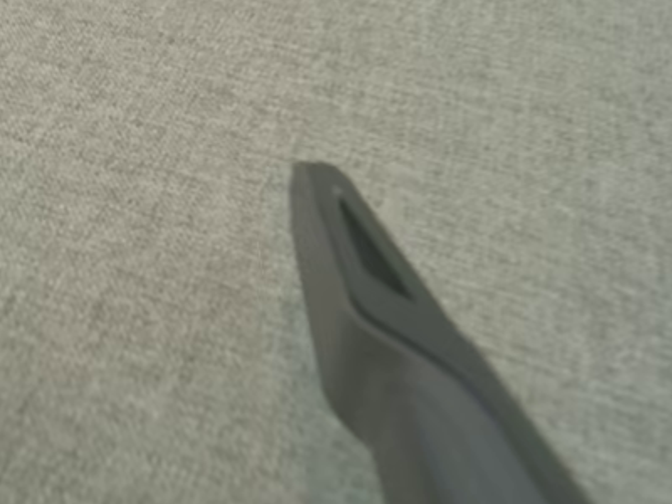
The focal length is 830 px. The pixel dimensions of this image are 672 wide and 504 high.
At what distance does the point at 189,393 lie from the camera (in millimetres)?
111

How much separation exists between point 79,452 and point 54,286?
0.081ft

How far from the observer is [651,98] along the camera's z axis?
0.551ft

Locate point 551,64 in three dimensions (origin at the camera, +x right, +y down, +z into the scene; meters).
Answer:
(0.040, -0.036, 0.170)

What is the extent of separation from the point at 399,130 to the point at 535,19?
4.9cm

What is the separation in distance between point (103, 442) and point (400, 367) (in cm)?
4.2

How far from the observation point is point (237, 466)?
107 millimetres

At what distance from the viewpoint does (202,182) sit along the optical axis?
133 millimetres

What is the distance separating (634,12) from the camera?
18.7cm

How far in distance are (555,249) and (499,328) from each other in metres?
0.019

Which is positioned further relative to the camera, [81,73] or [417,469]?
[81,73]

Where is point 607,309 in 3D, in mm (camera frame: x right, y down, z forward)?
(37, 7, 134)

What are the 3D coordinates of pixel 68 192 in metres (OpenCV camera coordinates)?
(-0.041, -0.009, 0.126)

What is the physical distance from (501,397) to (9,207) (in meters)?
0.077

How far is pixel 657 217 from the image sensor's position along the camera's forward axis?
0.487 ft

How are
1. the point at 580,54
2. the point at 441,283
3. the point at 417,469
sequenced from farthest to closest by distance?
1. the point at 580,54
2. the point at 441,283
3. the point at 417,469

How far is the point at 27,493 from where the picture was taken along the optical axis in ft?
0.325

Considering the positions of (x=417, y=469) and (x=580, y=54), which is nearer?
(x=417, y=469)

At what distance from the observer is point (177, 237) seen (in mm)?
125

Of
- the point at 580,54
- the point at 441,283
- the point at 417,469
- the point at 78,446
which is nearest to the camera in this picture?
the point at 417,469

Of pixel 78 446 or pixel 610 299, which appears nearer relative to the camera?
pixel 78 446

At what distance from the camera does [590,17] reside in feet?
0.599
